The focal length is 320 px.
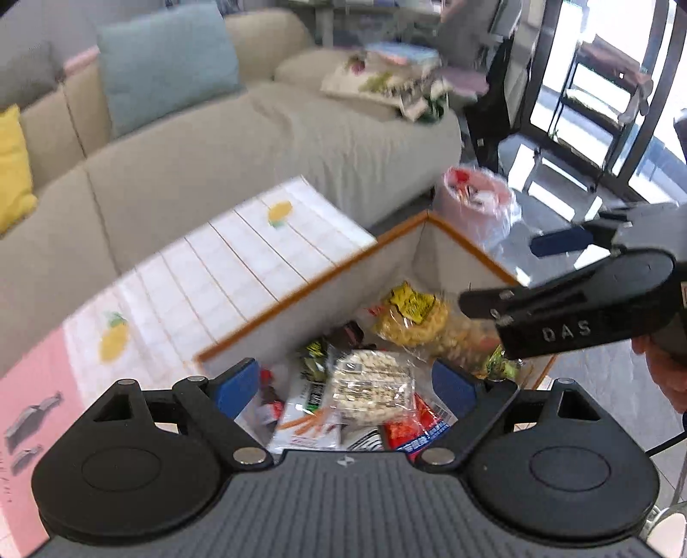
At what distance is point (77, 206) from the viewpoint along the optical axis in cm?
52.7

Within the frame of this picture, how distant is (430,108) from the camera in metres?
0.78

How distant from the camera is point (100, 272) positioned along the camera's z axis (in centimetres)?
44.0

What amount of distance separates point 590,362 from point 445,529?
1.13 m

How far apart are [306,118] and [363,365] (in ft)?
2.08

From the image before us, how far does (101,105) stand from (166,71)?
0.824 feet

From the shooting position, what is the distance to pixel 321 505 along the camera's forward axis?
0.154 feet

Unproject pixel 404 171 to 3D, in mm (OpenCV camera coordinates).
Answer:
(158, -308, 808)

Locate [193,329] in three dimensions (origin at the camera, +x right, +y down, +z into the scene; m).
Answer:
(-0.195, 0.054, 0.376)

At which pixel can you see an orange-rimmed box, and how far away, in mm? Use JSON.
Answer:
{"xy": [301, 296], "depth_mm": 287}

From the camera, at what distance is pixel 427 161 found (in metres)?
0.85

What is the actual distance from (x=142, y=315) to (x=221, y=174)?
318mm

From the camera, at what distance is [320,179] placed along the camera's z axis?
0.66 metres

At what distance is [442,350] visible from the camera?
12.95 inches

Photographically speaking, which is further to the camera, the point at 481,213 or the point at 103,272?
the point at 481,213

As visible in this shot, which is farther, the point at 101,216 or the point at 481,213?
the point at 481,213

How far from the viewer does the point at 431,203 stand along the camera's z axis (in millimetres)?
1023

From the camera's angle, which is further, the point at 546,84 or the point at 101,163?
the point at 546,84
